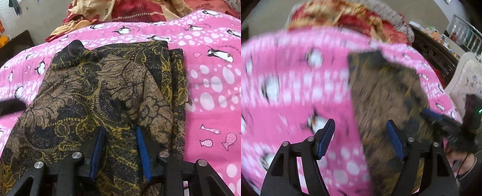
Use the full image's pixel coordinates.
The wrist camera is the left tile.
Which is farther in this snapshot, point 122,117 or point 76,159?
point 122,117

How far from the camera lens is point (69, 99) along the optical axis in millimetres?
138

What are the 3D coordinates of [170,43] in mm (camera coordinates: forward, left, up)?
(224, -100, 107)

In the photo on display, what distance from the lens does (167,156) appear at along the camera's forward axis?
71mm

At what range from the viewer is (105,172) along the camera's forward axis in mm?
90

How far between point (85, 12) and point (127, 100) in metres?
0.601

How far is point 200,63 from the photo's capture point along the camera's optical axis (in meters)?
0.168

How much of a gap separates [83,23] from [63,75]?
1.039 feet

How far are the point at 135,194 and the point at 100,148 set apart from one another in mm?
45

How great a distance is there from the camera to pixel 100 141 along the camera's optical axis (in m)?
0.099

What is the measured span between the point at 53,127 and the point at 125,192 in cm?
9.8

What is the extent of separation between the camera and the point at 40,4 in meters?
0.938

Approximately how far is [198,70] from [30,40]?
78.00 inches

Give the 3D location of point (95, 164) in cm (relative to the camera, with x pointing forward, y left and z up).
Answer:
(7.2, 1.5, -4.2)

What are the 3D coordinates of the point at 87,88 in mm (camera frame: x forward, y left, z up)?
(149, 38, 11)

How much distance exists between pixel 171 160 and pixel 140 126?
1.96 inches

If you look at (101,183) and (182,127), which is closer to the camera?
(101,183)

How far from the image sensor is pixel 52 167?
0.210ft

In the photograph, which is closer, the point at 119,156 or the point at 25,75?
the point at 119,156

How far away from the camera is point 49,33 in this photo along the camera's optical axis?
1301 mm

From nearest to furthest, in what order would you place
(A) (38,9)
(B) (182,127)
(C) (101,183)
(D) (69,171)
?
(D) (69,171), (C) (101,183), (B) (182,127), (A) (38,9)

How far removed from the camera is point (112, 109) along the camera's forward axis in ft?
0.422

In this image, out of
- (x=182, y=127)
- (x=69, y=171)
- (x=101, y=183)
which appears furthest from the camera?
(x=182, y=127)
